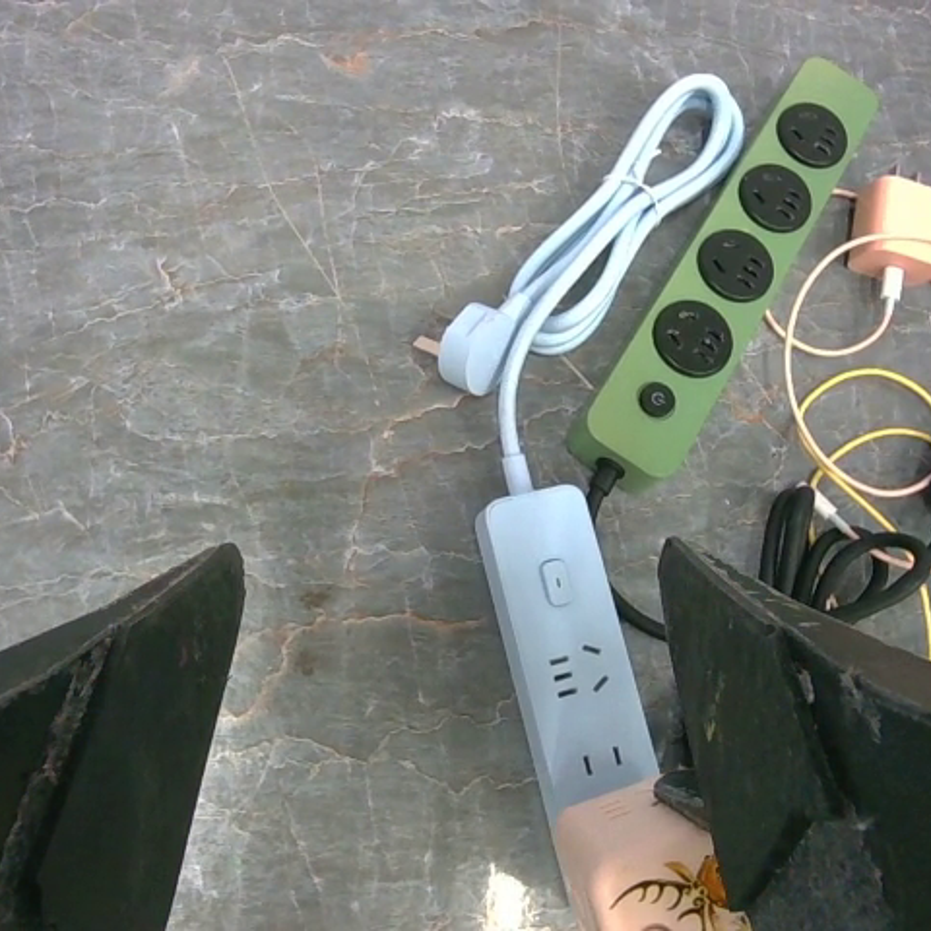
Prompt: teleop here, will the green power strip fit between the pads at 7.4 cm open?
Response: Yep.

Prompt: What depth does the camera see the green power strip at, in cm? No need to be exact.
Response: Depth: 32 cm.

